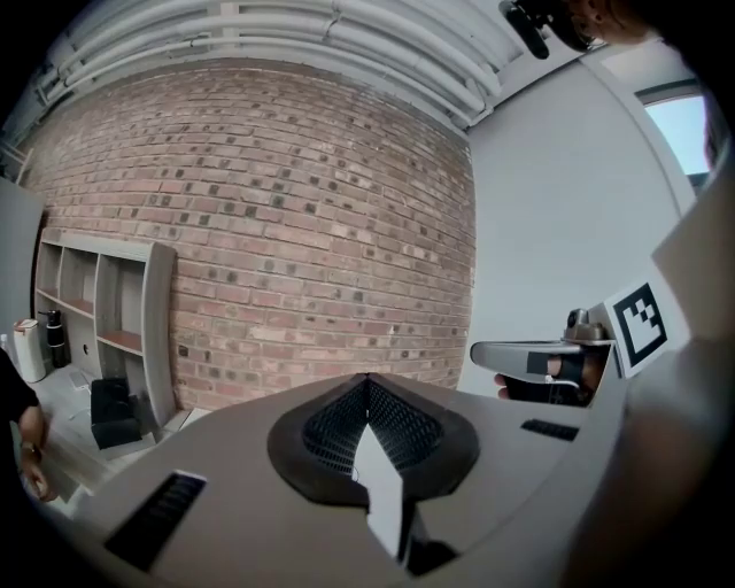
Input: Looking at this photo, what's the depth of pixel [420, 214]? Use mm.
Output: Maybe 772 mm.
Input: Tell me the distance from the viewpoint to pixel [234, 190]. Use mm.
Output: About 473 mm.
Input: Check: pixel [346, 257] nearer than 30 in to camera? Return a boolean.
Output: true
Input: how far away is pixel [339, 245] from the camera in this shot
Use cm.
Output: The depth is 62.5 cm.
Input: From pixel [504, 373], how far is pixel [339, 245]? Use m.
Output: That's roughly 0.602 m.
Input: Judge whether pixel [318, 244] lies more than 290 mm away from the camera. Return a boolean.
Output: true
